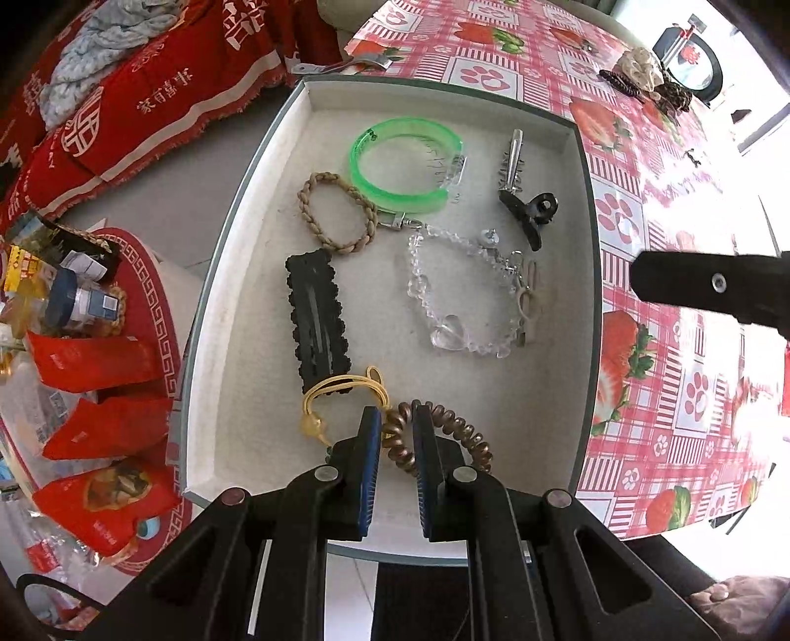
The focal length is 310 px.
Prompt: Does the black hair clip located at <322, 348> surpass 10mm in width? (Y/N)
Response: Y

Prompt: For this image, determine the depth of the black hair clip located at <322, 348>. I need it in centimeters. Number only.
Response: 15.6

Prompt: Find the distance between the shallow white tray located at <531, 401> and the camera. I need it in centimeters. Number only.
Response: 16.0

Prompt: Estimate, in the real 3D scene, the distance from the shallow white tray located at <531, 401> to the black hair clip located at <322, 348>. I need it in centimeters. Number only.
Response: 12.0

